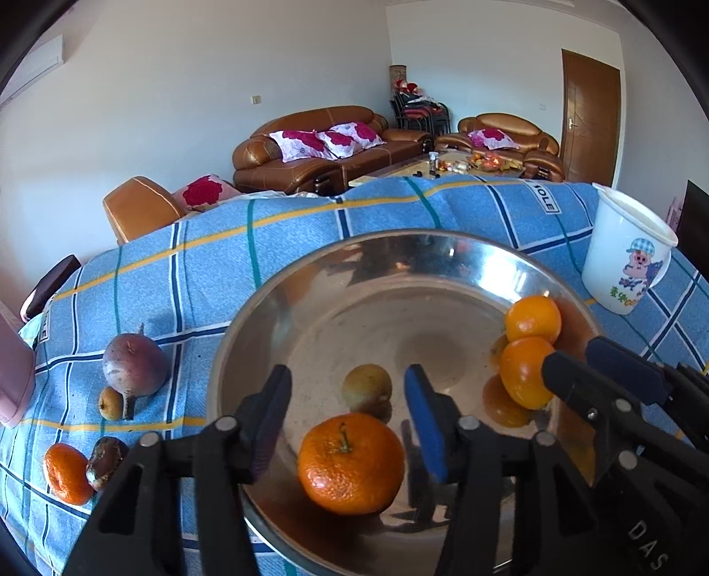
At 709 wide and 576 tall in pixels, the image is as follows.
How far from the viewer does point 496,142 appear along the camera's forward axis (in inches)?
90.18

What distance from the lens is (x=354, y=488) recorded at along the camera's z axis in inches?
3.39

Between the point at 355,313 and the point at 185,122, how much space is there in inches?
98.36

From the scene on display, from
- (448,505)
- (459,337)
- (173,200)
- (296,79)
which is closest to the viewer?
(448,505)

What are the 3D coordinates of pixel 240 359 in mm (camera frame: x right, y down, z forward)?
(-61, 32, 145)

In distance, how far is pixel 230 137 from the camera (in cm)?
199.3

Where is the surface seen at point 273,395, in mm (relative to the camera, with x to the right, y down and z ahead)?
(-25, 31, 86)

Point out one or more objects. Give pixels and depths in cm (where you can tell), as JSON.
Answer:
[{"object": "steel bowl", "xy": [399, 239], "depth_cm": 20.9}, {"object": "purple round fruit", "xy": [133, 365], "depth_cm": 13.6}, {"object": "small yellow fruit", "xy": [109, 403]}, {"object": "small yellow-green fruit", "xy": [367, 390], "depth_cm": 14.3}, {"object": "dark shrivelled fruit", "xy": [103, 456]}, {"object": "mandarin", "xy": [350, 462], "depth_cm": 9.1}]

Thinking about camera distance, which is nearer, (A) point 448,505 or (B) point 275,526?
(B) point 275,526

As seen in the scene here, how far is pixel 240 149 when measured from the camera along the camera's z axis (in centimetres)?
202.3

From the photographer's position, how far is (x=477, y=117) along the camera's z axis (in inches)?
104.57

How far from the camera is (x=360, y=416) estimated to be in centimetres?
11.0

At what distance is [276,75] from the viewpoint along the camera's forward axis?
196.9 centimetres

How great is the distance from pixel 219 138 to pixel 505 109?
351.7 centimetres

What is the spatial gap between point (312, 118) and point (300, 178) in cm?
117.1

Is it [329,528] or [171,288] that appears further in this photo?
[171,288]

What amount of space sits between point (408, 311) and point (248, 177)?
7.436 ft

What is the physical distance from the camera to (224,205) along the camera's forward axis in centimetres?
22.9
